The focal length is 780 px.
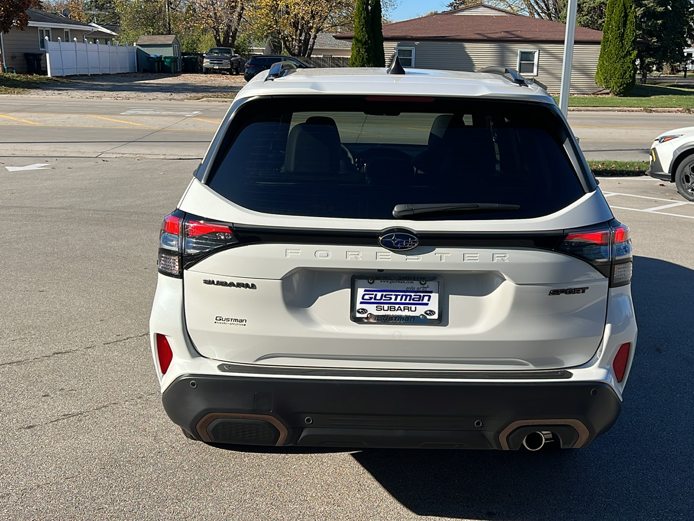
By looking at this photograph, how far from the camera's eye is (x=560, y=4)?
59173 mm

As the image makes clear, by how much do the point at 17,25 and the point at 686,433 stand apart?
127 feet

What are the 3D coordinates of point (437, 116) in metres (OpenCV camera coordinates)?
(0.42, -0.67, 3.63)

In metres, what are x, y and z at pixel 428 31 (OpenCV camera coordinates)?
(4.44, -12.49, 42.46)

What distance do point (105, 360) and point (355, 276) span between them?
275cm

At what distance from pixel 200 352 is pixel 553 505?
1.74 metres

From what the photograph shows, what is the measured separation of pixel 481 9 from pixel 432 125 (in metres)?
45.9

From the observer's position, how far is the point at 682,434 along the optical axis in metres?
4.20

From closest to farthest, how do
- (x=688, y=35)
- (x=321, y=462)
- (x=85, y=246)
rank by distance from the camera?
1. (x=321, y=462)
2. (x=85, y=246)
3. (x=688, y=35)

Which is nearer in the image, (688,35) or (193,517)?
(193,517)

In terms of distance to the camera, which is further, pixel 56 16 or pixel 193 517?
pixel 56 16

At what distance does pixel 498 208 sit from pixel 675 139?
10.2 meters

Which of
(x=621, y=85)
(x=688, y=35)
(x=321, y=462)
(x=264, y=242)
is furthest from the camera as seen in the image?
(x=688, y=35)

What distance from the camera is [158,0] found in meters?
72.2

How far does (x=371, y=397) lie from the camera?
302 centimetres

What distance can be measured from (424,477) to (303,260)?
143 cm

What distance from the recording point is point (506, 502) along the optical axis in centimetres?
355

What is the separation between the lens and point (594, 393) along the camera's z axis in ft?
10.0

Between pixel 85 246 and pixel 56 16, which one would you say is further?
pixel 56 16

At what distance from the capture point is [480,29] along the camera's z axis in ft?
141

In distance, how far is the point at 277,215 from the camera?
3.02 m

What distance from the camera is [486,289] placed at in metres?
3.02

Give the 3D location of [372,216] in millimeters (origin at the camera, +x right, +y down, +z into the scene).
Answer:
(97, -168, 2991)
